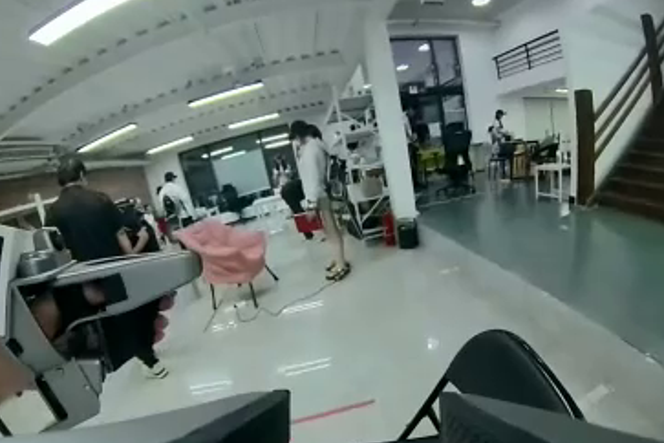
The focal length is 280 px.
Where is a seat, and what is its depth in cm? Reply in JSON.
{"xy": [233, 253], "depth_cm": 239.8}
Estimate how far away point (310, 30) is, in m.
2.945
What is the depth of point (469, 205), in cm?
349.1
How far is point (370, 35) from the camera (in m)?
2.613
